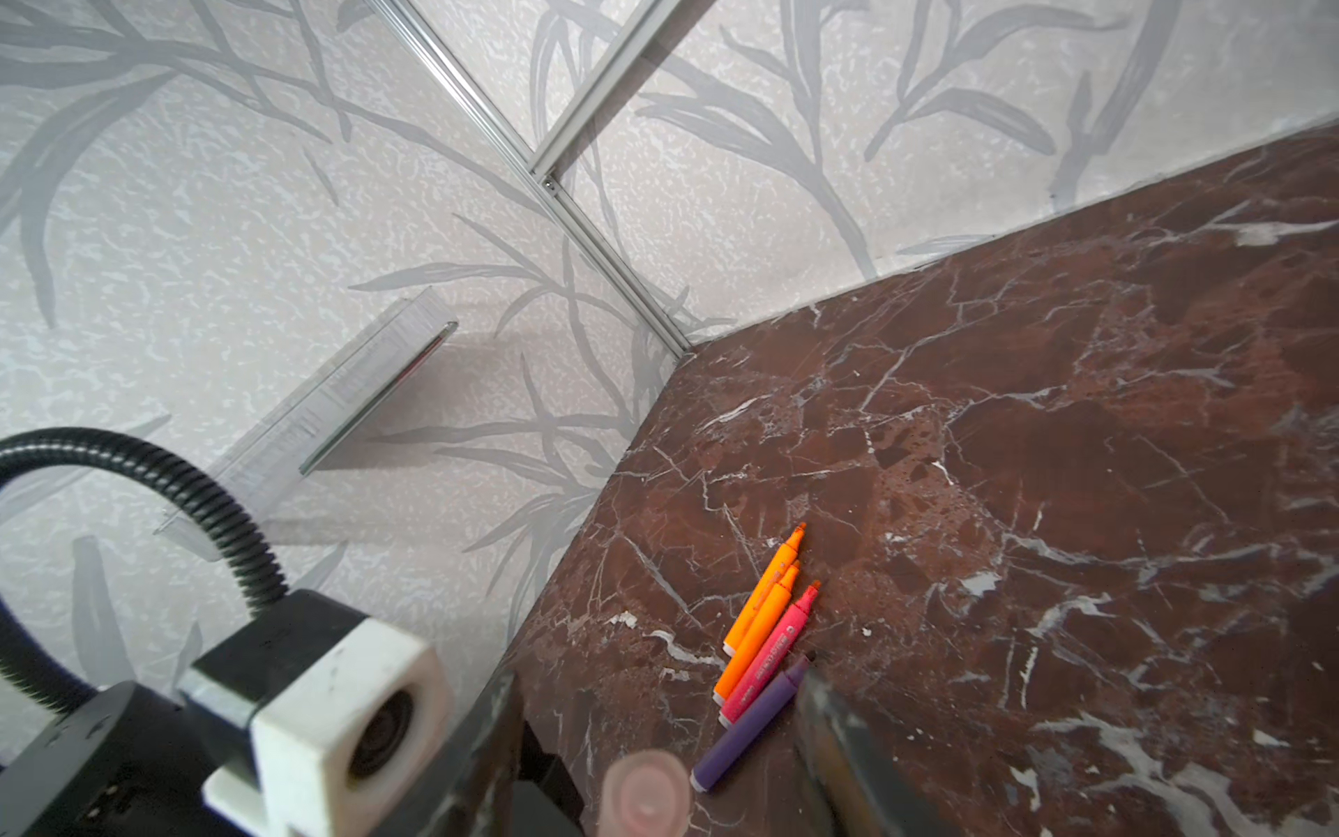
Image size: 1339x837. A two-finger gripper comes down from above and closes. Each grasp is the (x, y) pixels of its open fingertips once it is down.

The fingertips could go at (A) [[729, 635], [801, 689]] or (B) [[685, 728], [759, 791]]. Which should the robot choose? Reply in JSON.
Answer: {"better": "A", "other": "off_balance"}

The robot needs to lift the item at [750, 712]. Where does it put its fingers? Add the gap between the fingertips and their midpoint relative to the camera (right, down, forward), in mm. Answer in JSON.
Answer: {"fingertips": [[716, 655], [808, 681]], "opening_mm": 90, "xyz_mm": [83, 179, 367]}

